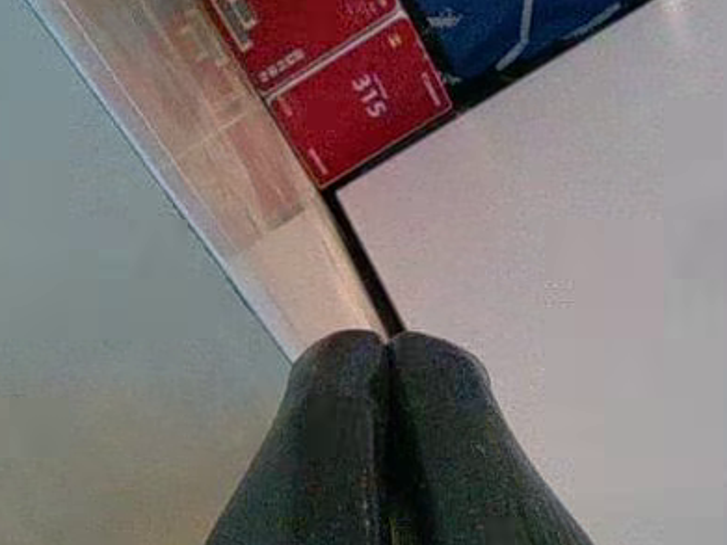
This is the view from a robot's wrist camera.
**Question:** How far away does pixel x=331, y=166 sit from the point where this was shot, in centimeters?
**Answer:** ~74.4 cm.

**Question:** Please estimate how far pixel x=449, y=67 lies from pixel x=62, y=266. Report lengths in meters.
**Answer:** ~0.687 m.

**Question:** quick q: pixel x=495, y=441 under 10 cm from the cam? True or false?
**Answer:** True.

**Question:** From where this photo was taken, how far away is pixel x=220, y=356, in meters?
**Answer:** ~0.139 m.

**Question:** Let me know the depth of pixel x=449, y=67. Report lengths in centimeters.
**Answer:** ~77.3 cm.

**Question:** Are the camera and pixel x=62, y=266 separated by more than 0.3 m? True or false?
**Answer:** False.

